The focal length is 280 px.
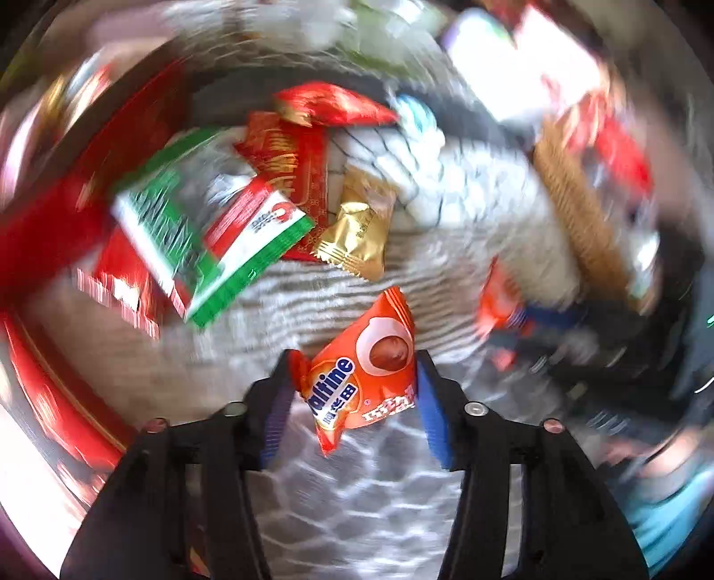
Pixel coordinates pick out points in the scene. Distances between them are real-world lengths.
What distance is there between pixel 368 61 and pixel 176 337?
32.6 cm

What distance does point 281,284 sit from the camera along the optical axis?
13.8 cm

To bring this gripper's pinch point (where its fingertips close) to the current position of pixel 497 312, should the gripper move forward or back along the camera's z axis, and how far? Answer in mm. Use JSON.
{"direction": "forward", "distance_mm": 21}

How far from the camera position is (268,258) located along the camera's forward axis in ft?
0.376

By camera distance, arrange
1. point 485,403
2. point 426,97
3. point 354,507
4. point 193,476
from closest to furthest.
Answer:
point 193,476 < point 354,507 < point 485,403 < point 426,97

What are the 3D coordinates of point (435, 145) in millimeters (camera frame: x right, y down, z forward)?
(65, -115, 196)

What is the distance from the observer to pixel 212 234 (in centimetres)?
10.6

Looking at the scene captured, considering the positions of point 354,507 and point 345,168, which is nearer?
point 354,507

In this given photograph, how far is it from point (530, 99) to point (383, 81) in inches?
9.40

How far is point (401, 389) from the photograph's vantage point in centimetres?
10.7

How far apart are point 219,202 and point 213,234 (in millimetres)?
16

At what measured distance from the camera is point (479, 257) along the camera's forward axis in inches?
7.88

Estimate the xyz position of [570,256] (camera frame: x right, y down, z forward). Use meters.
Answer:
(0.279, -0.040, 0.276)

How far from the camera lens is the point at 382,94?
227 mm

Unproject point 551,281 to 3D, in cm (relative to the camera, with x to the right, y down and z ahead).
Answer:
(20.8, -0.7, 23.9)

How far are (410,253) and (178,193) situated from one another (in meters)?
0.139

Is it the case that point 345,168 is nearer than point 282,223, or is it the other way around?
point 282,223

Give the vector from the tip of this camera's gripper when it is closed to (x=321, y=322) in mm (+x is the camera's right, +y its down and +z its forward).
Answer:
(-17, -17, 9)

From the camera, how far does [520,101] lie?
0.280m

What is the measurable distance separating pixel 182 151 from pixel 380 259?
12.1 centimetres

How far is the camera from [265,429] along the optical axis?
2.72 inches

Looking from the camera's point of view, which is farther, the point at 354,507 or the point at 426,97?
the point at 426,97

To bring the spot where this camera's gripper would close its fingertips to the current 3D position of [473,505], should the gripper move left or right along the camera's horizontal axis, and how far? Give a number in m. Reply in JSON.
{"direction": "right", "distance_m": 0.025}

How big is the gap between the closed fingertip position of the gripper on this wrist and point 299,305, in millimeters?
39

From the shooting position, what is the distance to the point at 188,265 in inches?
3.93

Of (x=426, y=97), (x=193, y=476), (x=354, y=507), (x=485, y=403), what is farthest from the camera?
(x=426, y=97)
